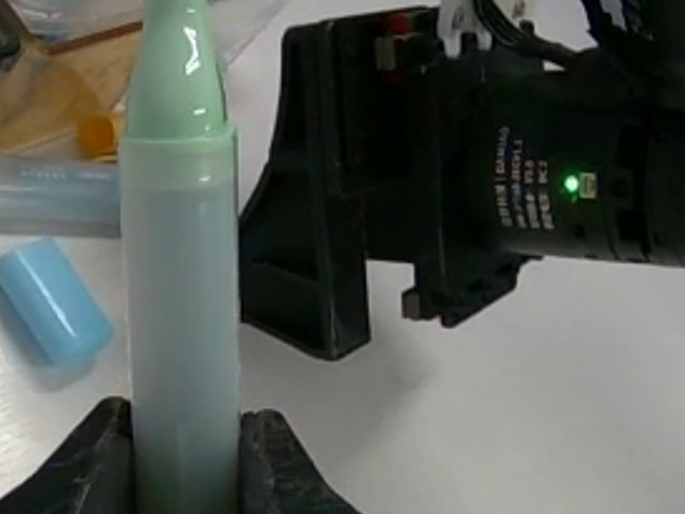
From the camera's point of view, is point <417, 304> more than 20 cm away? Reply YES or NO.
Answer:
YES
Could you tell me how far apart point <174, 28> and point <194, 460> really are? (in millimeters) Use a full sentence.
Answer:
The distance from point <174, 28> to point <194, 460> is 51 mm.
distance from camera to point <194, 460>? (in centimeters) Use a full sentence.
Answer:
Point <194, 460> sits 11.8 cm from the camera.
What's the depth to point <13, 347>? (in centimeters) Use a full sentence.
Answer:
From the viewpoint of this photo, point <13, 347> is 29.9 cm away.
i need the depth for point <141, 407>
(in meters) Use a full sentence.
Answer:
The distance between the lens and point <141, 407> is 0.119 m.
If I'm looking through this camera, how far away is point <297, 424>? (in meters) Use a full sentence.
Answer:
The camera is separated from point <297, 424> by 0.358 m.
